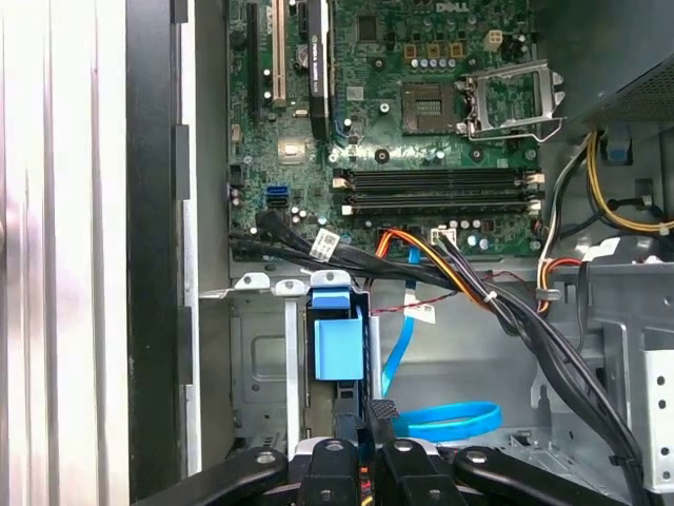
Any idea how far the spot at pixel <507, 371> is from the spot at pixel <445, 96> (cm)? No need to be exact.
23 cm
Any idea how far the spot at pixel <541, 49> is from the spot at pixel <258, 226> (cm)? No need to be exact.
26 cm
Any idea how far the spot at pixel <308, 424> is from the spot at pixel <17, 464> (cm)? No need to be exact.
30 cm
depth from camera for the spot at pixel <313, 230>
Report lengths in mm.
325 mm
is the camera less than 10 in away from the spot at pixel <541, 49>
No
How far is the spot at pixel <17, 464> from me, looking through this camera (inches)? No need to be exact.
13 in
